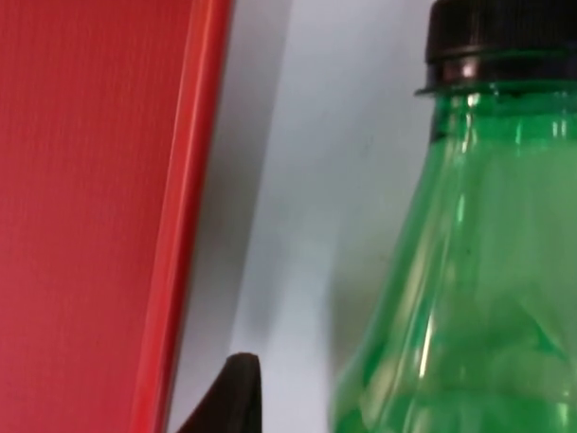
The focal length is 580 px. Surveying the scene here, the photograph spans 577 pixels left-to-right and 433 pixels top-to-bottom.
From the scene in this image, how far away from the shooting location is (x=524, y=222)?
4.78 inches

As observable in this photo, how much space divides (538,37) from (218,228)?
0.270 feet

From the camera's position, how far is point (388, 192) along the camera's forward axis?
0.14 m

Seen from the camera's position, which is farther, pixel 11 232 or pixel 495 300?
pixel 11 232

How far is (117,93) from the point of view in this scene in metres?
0.14

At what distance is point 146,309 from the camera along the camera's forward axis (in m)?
0.14

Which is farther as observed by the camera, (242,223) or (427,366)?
(242,223)

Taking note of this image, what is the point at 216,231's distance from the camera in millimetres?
145

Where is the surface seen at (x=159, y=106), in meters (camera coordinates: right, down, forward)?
(-0.031, -0.026, 0.139)

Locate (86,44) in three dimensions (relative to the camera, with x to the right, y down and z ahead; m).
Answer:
(-0.047, -0.041, 0.138)

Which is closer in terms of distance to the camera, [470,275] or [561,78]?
[561,78]

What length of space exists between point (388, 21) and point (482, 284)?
0.209 feet

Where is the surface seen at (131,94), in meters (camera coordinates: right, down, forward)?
(-0.037, -0.029, 0.139)

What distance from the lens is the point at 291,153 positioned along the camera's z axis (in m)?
0.14

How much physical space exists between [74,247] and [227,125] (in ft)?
0.16

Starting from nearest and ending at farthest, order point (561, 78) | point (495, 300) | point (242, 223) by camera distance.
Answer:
1. point (561, 78)
2. point (495, 300)
3. point (242, 223)

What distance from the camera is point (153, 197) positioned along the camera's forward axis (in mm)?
141

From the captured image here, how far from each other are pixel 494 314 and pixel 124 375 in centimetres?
9.2

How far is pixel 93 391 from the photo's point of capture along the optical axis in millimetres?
149

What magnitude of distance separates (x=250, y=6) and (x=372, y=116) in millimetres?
38

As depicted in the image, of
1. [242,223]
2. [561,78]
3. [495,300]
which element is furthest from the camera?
[242,223]

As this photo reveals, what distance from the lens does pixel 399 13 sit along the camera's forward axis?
135 millimetres

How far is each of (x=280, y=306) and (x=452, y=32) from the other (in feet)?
0.25
